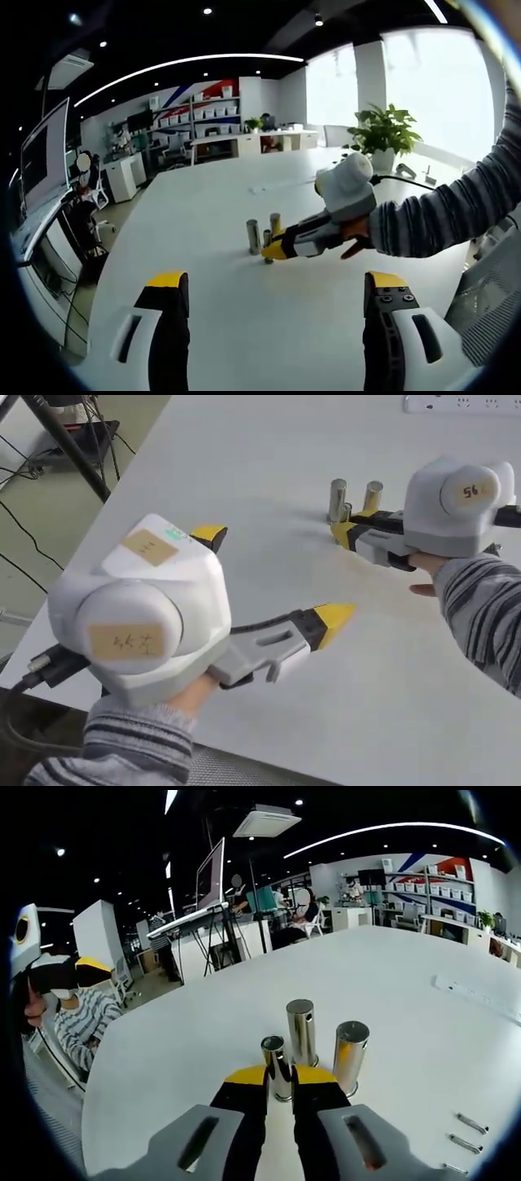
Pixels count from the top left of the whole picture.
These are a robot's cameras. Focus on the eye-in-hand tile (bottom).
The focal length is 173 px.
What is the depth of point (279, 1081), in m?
0.107
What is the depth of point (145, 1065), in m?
0.162
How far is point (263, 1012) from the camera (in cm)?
23.6
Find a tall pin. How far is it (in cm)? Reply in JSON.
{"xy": [301, 1029], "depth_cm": 11.7}
